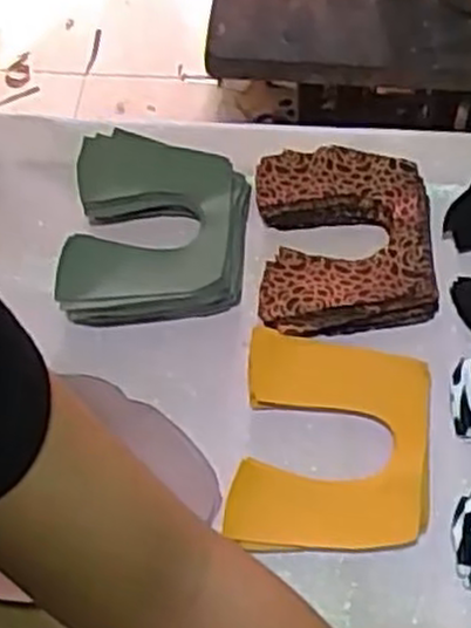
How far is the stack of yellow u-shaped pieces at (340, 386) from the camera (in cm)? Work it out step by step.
Endpoints: (264, 327), (264, 550)
Physical size ~ 15.3 cm
Size in pixels = 550 - 327 = 223 px
Focal length ~ 890 px
Distance from the camera = focal length * physical size / size in pixels = 890 * 15.3 / 223 = 61.1 cm
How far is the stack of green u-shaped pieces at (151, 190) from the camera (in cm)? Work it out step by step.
Endpoints: (115, 128), (115, 325)
Physical size ~ 15.5 cm
Size in pixels = 325 - 128 = 197 px
Distance from the camera = focal length * physical size / size in pixels = 890 * 15.5 / 197 = 70.0 cm
